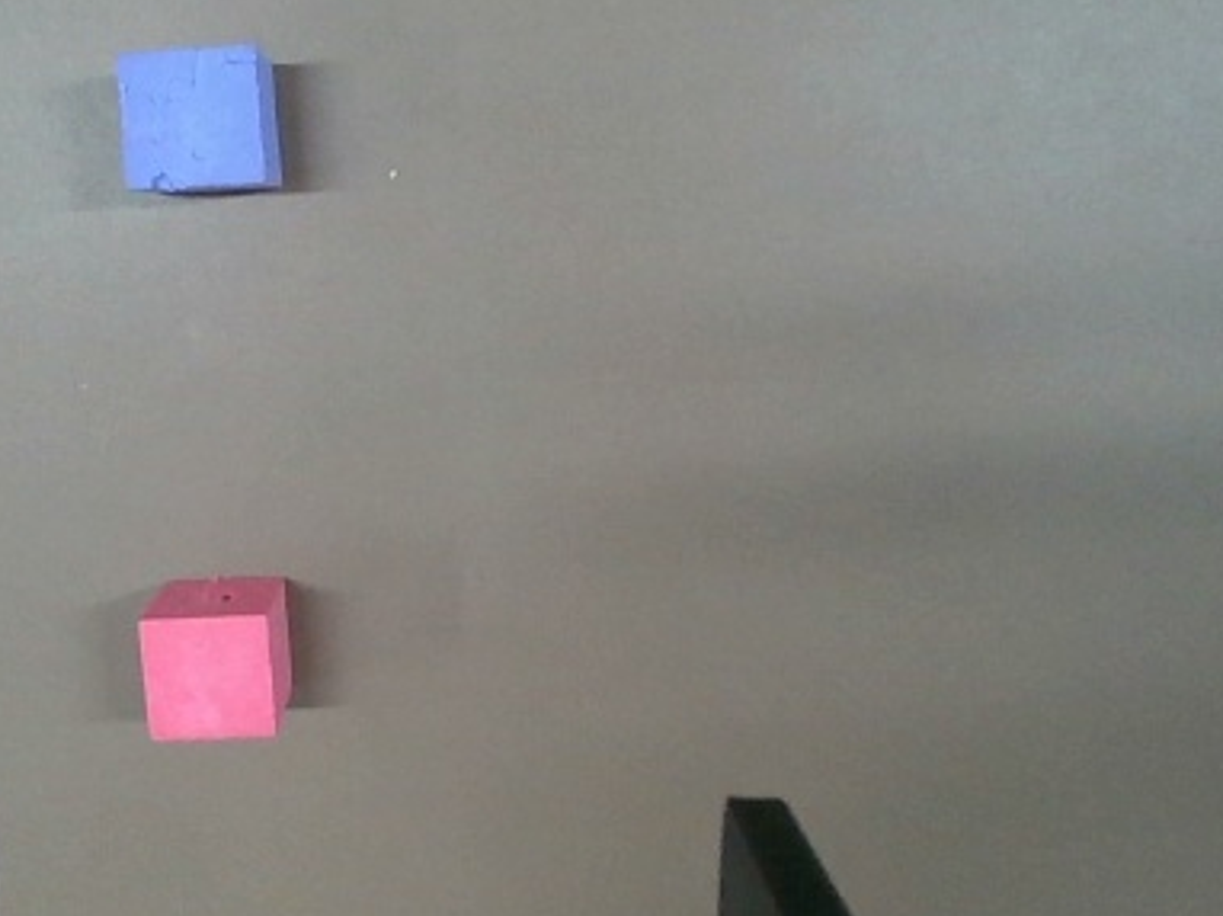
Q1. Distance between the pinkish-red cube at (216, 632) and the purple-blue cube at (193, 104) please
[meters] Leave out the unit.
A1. 0.24

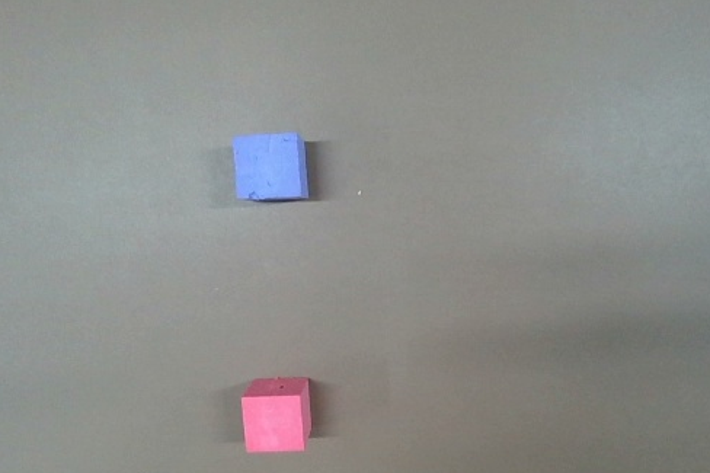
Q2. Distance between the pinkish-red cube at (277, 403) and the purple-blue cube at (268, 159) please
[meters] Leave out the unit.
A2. 0.24

